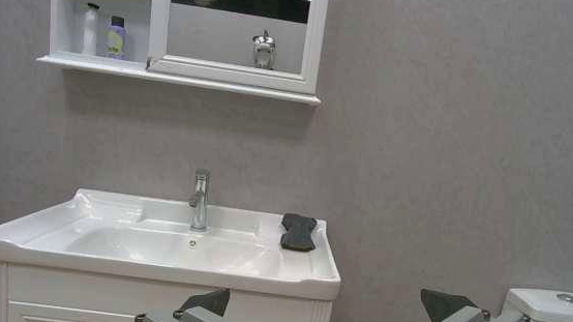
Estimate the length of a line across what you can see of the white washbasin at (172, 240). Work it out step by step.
Actual span ≈ 79.3 cm
Edge pixels: (11, 221), (333, 260)
Span in the image = √((333 − 11)² + (260 − 221)²) = 324 px
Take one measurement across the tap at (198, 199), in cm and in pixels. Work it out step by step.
Actual span ≈ 19.7 cm
Edge pixels: (197, 231), (200, 169)
Span in the image = √((200 − 197)² + (231 − 169)²) = 62 px
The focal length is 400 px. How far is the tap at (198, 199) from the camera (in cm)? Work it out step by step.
Distance = focal length × actual span / span in the image = 400 × 19.7 / 62 = 127.1 cm
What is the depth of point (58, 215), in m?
1.126
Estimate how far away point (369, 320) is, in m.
1.429
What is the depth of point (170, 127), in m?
1.275
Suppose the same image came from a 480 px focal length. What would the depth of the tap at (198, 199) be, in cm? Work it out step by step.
Distance = focal length × actual span / span in the image = 480 × 19.7 / 62 = 152.5 cm
